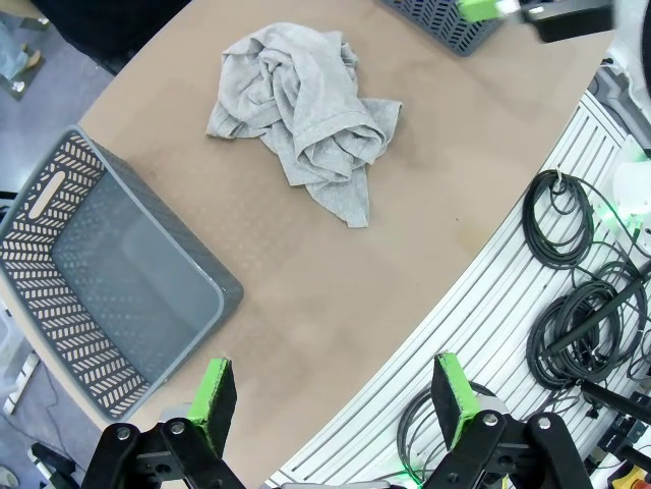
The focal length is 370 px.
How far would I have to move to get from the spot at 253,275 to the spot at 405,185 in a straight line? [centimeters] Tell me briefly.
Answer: Around 22.8 cm, point to point.
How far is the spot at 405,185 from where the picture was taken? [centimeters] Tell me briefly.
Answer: Somewhere near 46.8 cm.
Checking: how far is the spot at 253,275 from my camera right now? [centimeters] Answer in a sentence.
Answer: It's roughly 46.7 cm from the lens.
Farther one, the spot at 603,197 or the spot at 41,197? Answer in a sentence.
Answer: My answer is the spot at 603,197.
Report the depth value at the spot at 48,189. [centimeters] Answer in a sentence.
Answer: It's about 40.5 cm away.
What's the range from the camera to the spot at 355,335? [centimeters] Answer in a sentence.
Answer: The camera is 46.0 cm from the spot at 355,335.
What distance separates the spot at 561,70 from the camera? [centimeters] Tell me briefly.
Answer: Looks like 47.0 cm.
